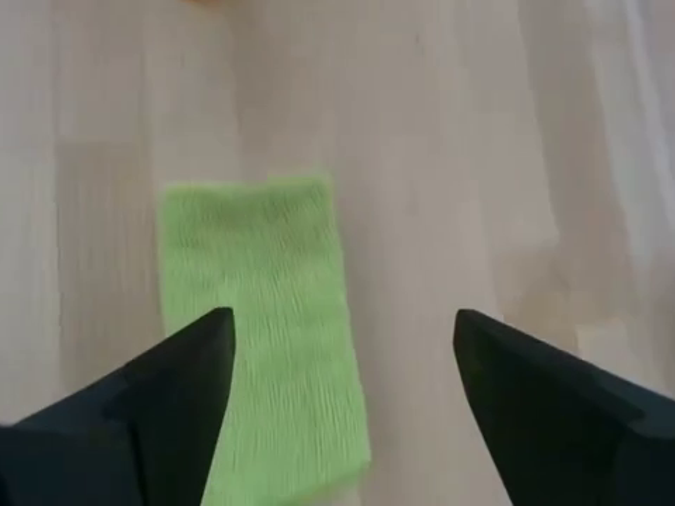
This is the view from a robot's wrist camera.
How far must the end effector move forward until its tips are level with the nubbly lime-green microfiber towel at (251, 255)? Round it. Reply in plain English.
Along the tool axis, the nubbly lime-green microfiber towel at (251, 255) sits beyond the tool tip by 0.13 m.
Lateral shift needed to align the end effector with the nubbly lime-green microfiber towel at (251, 255)? Round it. Reply in plain English.
The TCP must translate sideways to align with the nubbly lime-green microfiber towel at (251, 255), by 0.04 m left.
